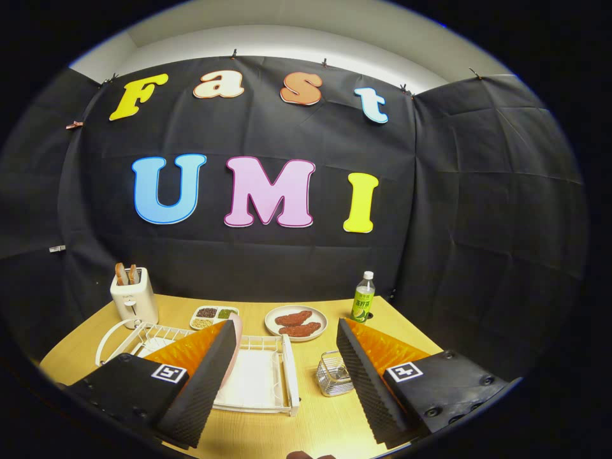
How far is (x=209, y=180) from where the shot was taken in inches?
28.22

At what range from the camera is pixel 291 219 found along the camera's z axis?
2.711 feet

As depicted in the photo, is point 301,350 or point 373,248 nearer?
point 301,350

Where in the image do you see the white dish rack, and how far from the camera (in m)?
(259,382), 0.327 m

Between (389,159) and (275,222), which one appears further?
(389,159)

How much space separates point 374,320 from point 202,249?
0.715m

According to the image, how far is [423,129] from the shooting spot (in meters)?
0.903

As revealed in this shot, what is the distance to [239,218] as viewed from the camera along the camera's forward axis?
2.513 feet

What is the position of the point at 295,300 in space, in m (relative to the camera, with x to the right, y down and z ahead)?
(-0.043, 0.357, 0.867)

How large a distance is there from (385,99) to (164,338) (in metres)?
1.545

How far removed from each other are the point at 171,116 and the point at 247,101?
340 millimetres

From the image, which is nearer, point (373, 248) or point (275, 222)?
point (275, 222)

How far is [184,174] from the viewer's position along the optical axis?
0.683 meters

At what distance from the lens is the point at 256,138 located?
2.459 feet

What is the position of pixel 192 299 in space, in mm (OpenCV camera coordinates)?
(-441, 316, 689)

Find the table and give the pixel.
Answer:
[323,421]

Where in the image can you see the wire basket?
(333, 375)

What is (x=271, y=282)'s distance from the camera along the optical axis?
828 millimetres

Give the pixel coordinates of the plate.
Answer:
(237, 331)

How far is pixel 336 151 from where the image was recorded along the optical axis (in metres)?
0.854

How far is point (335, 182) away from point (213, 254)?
1.981 feet
